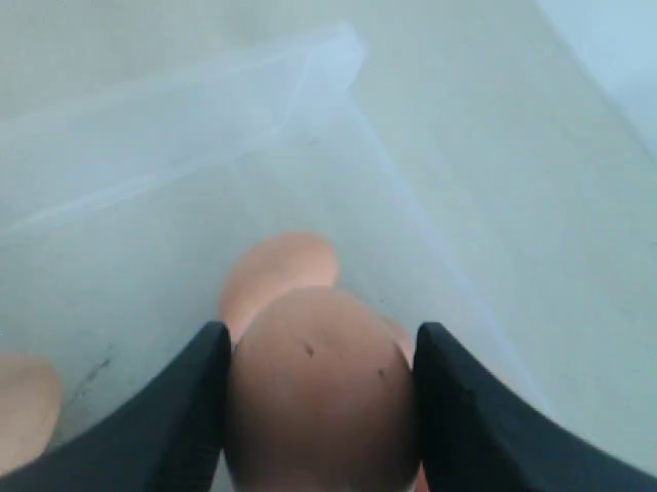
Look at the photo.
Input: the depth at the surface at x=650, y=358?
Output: Looks like 28.6 centimetres.
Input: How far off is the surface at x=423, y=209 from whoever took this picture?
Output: I'd estimate 28.7 centimetres.
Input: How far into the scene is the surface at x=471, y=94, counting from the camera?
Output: The depth is 33.5 centimetres.
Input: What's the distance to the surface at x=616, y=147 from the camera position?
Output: Around 35.0 centimetres.
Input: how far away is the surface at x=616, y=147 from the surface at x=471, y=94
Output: 10.9 centimetres or so.
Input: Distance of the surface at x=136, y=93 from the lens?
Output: Its depth is about 27.0 centimetres.
